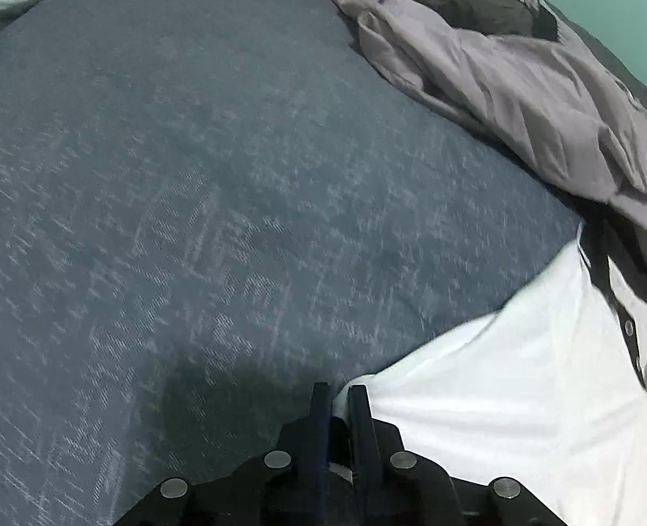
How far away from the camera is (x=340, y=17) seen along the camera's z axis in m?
0.411

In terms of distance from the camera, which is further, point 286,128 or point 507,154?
point 507,154

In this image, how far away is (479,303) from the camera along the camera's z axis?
0.223 meters

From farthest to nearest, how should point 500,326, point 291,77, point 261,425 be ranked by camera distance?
point 291,77 → point 500,326 → point 261,425

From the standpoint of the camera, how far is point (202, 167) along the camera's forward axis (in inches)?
8.47

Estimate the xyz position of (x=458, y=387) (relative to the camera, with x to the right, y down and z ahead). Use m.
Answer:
(0.076, 0.068, 0.169)

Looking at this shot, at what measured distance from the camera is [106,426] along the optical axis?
126 mm

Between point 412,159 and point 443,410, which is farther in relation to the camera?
point 412,159

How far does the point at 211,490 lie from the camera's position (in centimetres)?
6.4

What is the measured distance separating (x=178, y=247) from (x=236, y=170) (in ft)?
0.230

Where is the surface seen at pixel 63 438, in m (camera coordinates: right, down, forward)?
(-0.133, 0.082, 0.115)

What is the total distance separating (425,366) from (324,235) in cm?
10.0

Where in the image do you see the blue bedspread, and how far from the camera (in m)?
[171,203], 0.196 m

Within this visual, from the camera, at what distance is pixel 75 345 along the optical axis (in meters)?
0.139

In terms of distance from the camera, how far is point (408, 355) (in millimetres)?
174

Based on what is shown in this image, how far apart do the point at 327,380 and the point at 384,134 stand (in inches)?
8.50

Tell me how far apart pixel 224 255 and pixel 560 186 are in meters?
0.358

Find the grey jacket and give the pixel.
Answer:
[544, 94]

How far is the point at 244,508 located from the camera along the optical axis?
0.189ft

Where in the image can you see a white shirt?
(527, 400)
